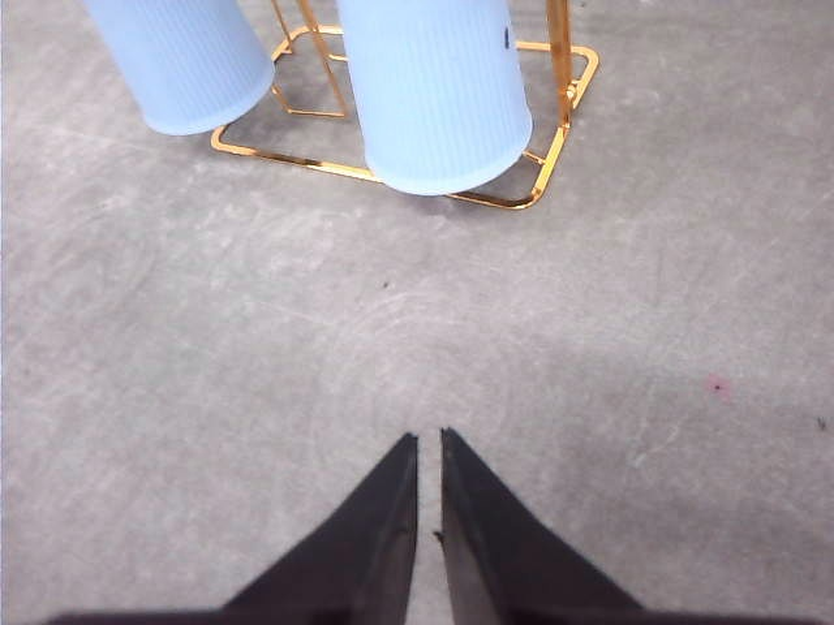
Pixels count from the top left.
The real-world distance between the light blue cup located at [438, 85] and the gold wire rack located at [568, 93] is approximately 4.2 inches.
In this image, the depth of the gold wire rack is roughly 12.3 inches.
